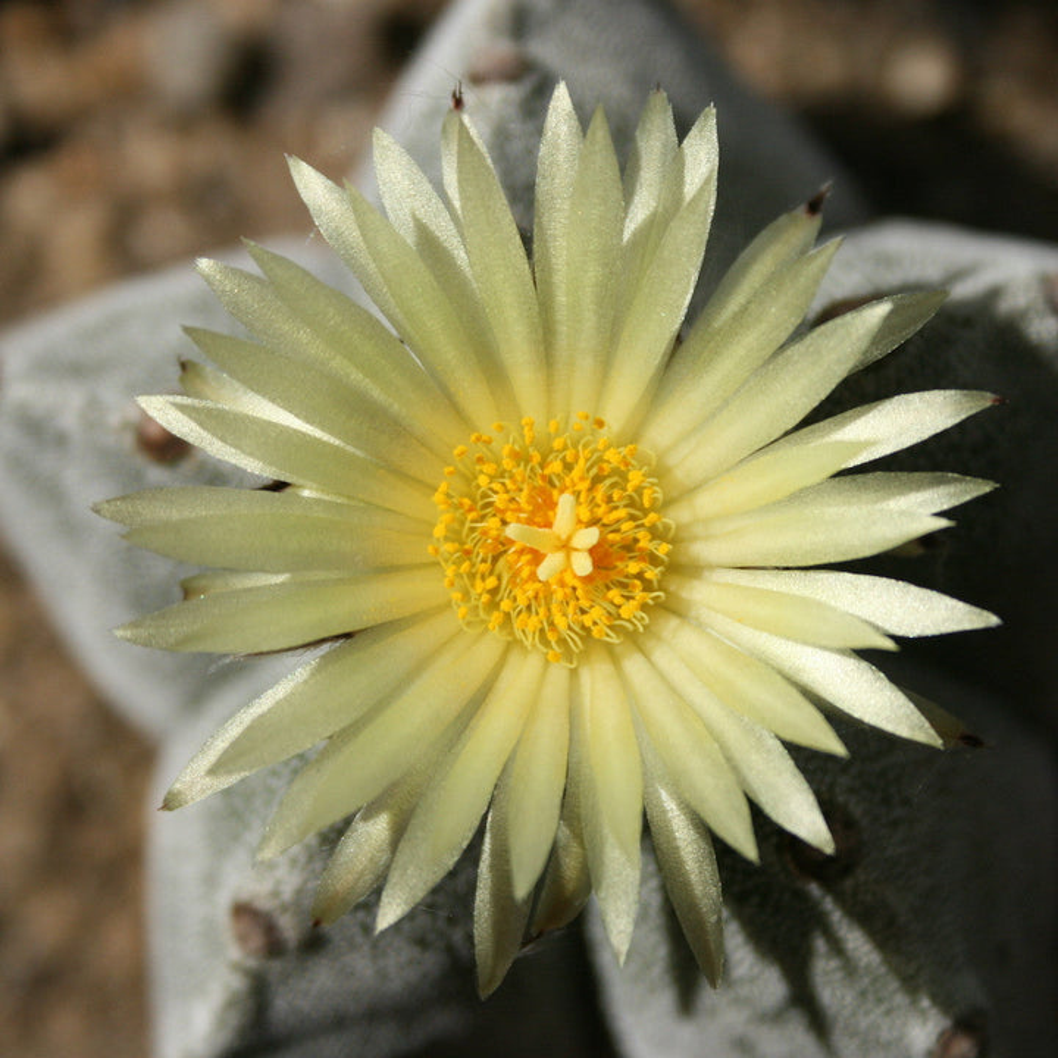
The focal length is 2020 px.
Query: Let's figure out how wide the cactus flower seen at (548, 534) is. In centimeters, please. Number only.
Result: 4.8
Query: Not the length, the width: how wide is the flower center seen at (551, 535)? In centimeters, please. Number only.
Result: 1.4
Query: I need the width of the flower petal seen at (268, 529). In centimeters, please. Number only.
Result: 0.4
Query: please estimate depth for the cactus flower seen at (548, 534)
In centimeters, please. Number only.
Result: 11.7
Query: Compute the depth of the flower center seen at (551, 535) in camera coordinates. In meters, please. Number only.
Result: 0.117
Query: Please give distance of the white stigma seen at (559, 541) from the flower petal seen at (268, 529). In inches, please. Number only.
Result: 0.8
